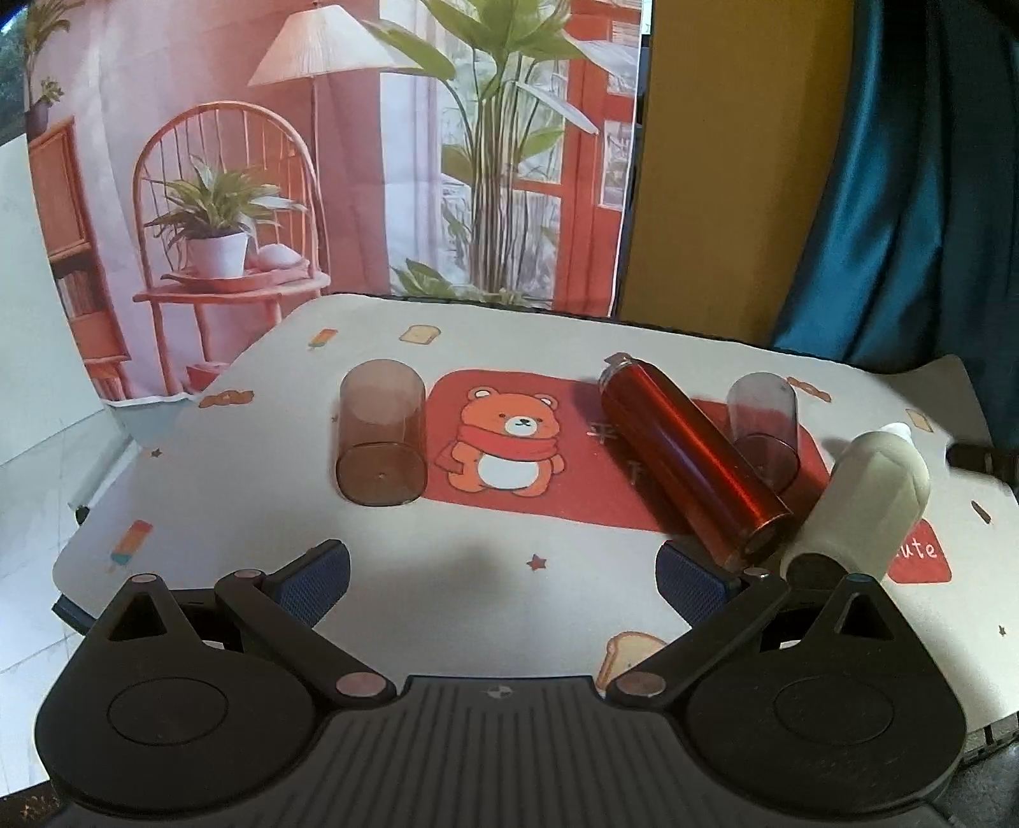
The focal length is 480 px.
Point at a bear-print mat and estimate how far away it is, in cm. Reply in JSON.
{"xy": [510, 561], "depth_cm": 29.7}
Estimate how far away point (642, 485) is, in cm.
35.3
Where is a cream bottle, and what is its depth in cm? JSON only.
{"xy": [860, 510], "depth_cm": 23.7}
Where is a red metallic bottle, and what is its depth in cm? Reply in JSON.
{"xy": [691, 456], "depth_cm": 31.0}
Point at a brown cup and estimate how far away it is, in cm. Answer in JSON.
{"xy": [383, 441], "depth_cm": 29.6}
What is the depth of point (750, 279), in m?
0.574
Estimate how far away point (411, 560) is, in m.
0.294
